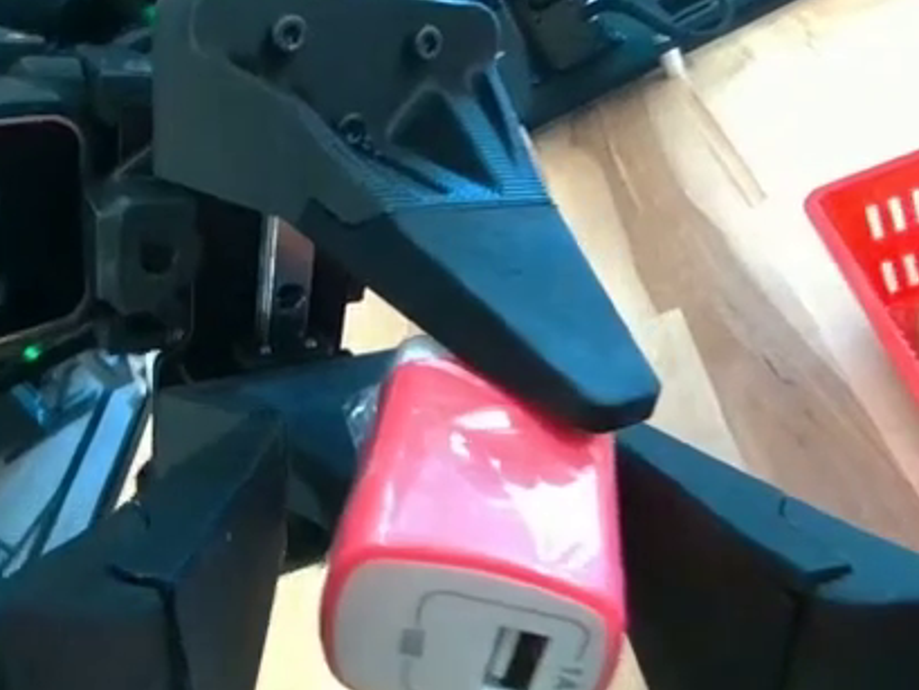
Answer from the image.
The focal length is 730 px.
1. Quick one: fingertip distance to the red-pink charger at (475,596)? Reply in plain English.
About 3.9 centimeters.
